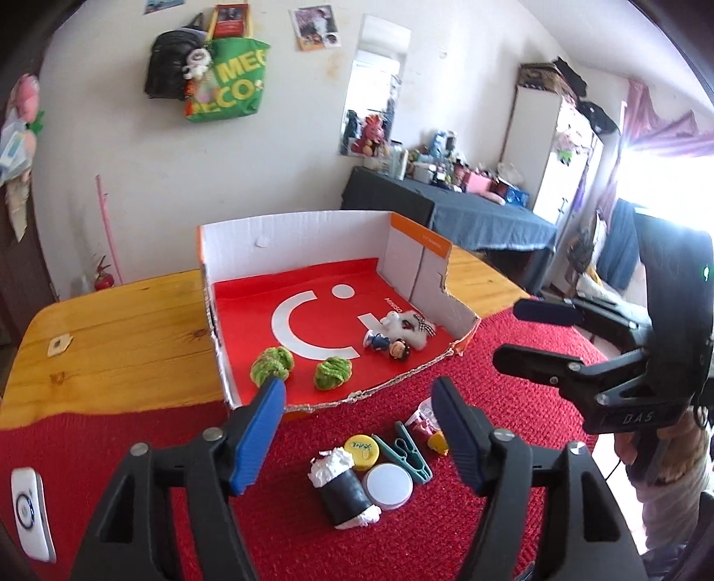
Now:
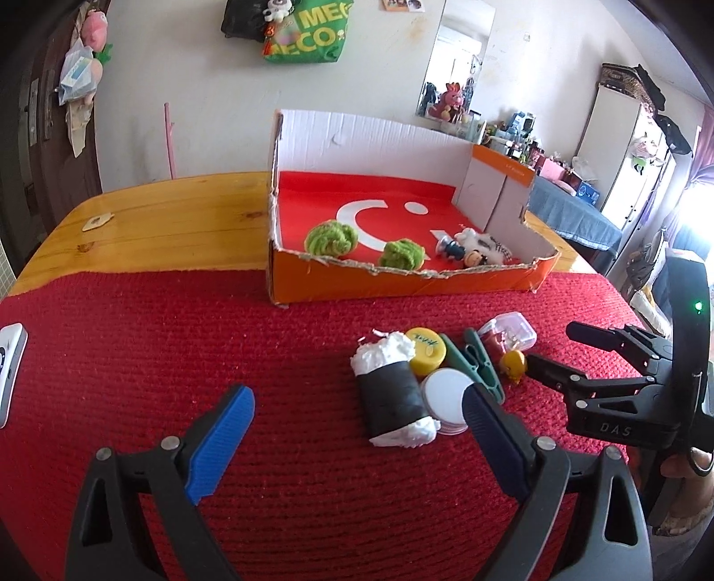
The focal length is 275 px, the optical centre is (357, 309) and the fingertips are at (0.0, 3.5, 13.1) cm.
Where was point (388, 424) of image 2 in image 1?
[346, 516]
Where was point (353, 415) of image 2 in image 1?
[320, 512]
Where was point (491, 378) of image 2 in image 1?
[419, 462]
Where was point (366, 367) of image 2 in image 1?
[320, 482]
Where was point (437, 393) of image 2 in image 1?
[376, 486]
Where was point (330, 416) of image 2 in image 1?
[305, 516]
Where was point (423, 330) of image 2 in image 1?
[358, 437]
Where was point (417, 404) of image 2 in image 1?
[362, 500]
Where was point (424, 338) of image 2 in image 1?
[360, 445]
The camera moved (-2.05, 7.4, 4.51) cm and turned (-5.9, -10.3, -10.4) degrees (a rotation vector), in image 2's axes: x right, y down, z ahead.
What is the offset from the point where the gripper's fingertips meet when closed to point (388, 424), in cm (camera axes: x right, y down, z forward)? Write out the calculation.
In image 1: (346, 516)
Lens distortion: too large to triangulate
Depth by eye ≈ 12.5 cm
Right of the camera ≈ 1.5 cm
Down from the camera ≈ 5.6 cm
Offset = (right, down, depth) - fingertips = (1.5, 5.6, 12.5) - (0.0, 3.5, 13.1) = (1.5, 2.1, -0.6) cm
Between the fingers? no
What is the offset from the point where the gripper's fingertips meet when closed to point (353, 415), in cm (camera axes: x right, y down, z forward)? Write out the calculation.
In image 1: (320, 512)
Lens distortion: too large to triangulate
Depth by eye ≈ 14.2 cm
Right of the camera ≈ -0.3 cm
Down from the camera ≈ 5.7 cm
Offset = (right, down, depth) - fingertips = (-0.3, 5.7, 14.2) - (0.0, 3.5, 13.1) = (-0.3, 2.2, 1.1) cm
Between the fingers? no
